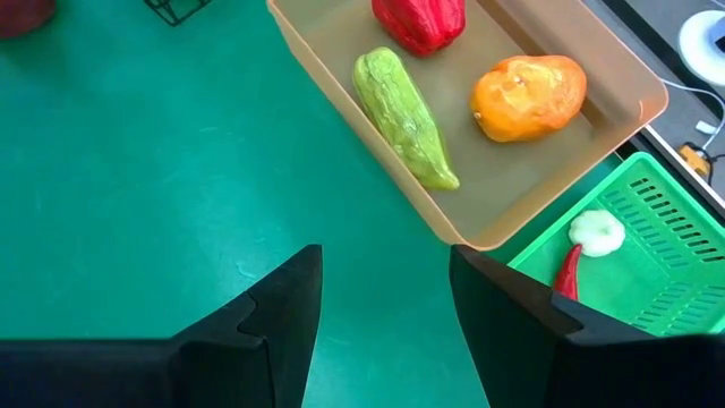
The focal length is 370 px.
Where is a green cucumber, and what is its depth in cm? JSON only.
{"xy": [403, 119], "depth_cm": 26.6}
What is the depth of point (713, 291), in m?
0.252
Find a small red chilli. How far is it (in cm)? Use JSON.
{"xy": [569, 272], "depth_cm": 27.6}
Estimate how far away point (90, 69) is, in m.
0.321
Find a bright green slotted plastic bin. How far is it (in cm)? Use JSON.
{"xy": [656, 237], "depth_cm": 28.0}
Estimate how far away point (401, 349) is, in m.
0.275
